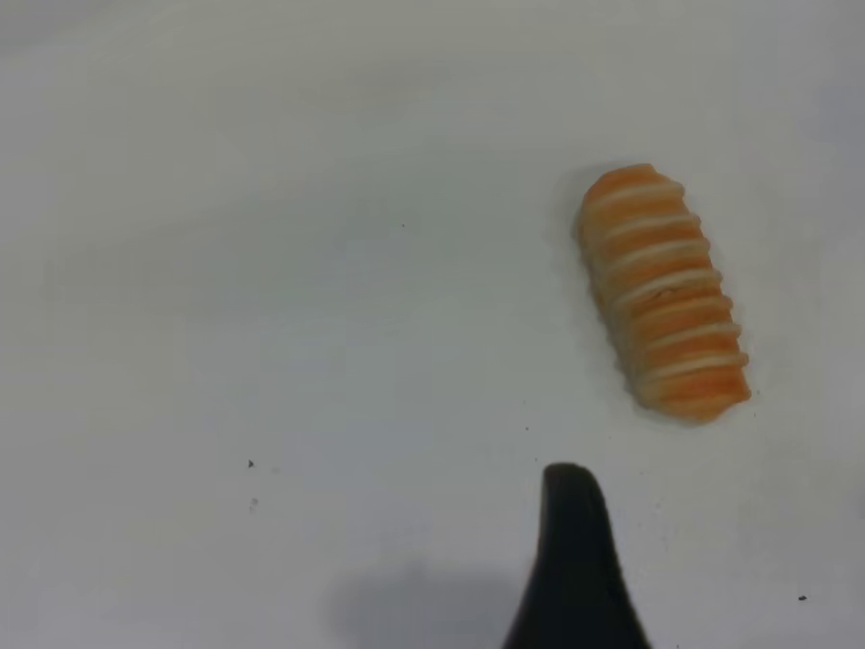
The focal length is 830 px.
| the bread at column 656, row 280 width (real) | 2.4 in |
| max dimension of the bread at column 656, row 280 | 5.3 in |
| depth of the bread at column 656, row 280 | 16.3 in |
